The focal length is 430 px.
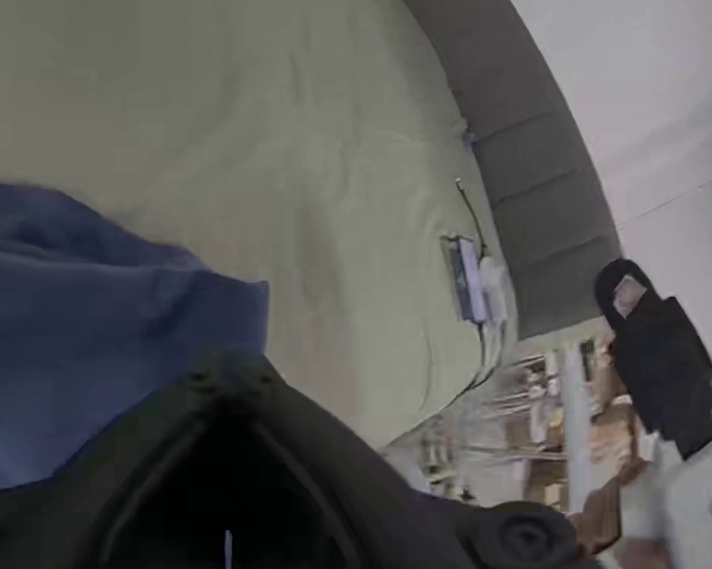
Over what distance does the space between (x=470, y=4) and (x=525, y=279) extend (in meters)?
0.756

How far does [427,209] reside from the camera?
68.8 centimetres

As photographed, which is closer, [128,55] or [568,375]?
[128,55]

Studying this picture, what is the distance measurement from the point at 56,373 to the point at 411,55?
98.3 centimetres

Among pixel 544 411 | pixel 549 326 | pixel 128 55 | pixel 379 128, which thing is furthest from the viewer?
pixel 544 411

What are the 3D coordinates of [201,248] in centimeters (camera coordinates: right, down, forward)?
(-9.7, -2.1, 26.1)

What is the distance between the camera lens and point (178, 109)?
10.14 inches

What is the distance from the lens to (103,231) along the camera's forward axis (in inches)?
7.45

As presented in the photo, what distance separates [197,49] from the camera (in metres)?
0.286

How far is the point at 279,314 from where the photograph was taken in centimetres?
32.4

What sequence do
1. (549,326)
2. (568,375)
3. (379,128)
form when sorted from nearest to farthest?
(379,128)
(549,326)
(568,375)

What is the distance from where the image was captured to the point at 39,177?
0.164 metres

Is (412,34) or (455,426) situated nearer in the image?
(412,34)

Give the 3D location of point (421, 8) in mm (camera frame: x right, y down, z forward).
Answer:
(237, -784, 1098)

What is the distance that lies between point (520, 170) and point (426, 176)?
15.64 inches

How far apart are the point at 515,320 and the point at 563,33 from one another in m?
1.542

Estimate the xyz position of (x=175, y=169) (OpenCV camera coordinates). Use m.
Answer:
(-0.114, -0.071, 0.249)

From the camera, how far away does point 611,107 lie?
2061 millimetres

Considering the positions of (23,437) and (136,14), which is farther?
(136,14)

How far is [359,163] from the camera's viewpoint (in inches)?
19.68

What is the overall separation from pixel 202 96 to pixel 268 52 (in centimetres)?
13.8

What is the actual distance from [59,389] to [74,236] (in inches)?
2.95

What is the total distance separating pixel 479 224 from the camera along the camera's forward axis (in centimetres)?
93.2
